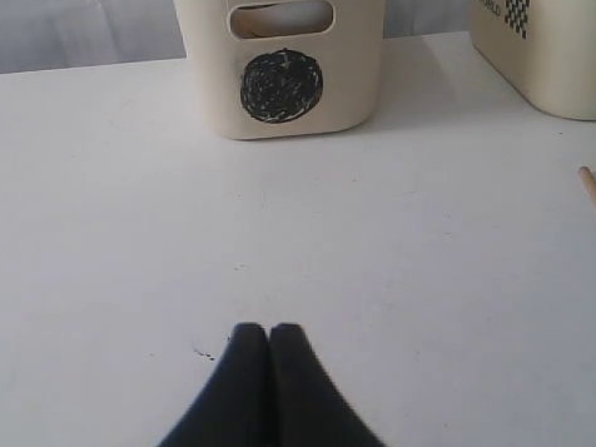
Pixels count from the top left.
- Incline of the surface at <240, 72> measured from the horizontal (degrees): 83°
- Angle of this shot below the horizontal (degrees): 36°
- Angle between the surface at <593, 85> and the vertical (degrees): 11°
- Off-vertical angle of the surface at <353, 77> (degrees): 9°
